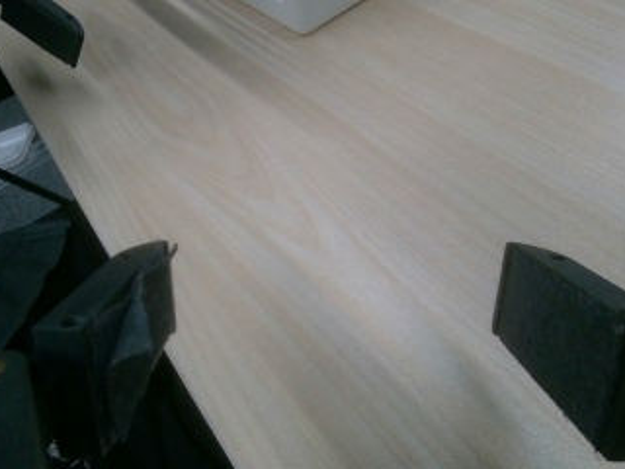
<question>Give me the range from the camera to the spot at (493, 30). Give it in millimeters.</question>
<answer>199 mm</answer>
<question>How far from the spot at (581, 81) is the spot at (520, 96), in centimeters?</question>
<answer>2.4 cm</answer>
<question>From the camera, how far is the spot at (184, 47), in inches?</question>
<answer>9.3 in</answer>
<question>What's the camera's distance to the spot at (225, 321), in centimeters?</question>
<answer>14.1 cm</answer>
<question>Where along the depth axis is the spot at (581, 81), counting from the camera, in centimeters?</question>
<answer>17.3 cm</answer>
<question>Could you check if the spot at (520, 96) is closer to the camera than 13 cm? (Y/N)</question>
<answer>N</answer>
